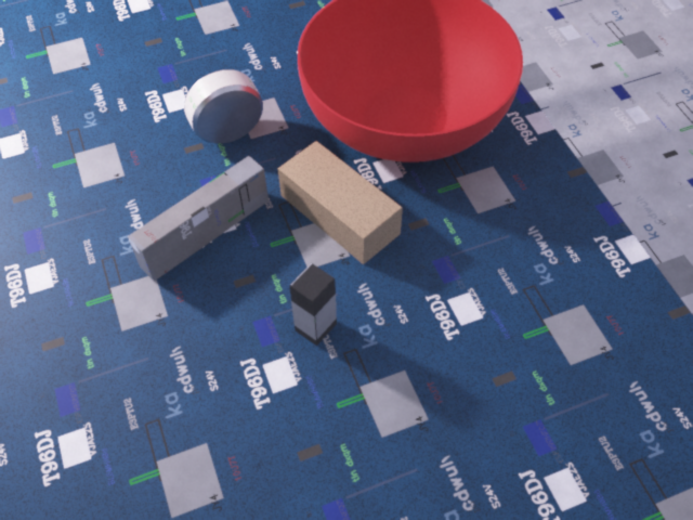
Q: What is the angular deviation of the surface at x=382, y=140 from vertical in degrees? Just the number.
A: 3
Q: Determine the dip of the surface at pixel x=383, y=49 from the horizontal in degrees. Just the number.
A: 39
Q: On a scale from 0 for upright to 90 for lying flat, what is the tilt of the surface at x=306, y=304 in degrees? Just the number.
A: 1
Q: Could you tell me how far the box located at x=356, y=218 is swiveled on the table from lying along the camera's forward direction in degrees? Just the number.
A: 44
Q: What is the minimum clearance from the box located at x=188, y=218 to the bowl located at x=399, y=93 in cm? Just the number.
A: 8.3
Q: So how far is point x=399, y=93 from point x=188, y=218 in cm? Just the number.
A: 32.4
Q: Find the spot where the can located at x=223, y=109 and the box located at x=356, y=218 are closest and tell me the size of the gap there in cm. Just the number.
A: 8.5
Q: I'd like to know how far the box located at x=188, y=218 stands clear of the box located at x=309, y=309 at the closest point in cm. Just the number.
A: 13.9
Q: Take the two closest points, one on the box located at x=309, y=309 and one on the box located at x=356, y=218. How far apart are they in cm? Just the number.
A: 7.3
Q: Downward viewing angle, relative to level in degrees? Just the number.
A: 56
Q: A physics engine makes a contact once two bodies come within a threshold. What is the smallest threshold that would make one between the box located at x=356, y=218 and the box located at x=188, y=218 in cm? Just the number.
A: 1.5
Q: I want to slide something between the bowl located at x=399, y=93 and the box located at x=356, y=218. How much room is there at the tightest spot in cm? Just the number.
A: 1.6
